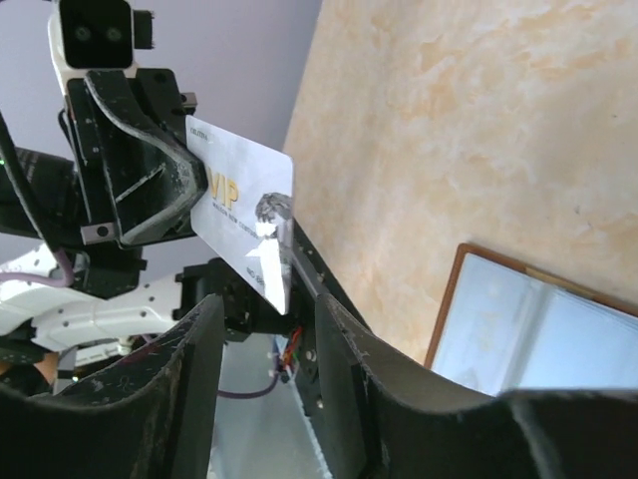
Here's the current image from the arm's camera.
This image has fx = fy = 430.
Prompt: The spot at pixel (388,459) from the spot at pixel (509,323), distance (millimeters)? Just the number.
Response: 233

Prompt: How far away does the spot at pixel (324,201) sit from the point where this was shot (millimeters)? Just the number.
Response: 542

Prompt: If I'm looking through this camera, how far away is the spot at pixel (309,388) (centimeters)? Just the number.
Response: 49.8

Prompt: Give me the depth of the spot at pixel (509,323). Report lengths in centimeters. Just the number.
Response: 26.5

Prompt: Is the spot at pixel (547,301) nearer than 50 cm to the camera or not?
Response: yes

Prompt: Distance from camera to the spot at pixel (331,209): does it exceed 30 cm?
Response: yes

